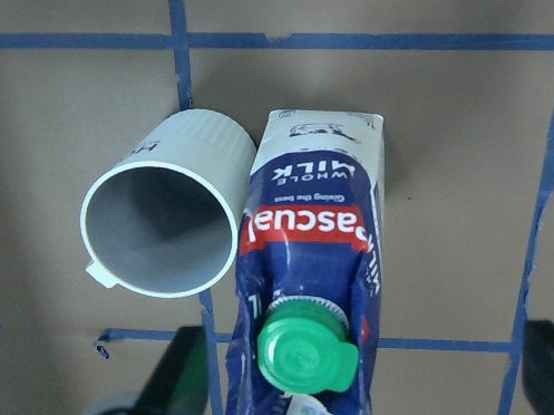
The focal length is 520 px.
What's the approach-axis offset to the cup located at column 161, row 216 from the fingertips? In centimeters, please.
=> 18.6 centimeters
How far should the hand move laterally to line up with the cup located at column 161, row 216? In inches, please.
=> left by 4.8 inches
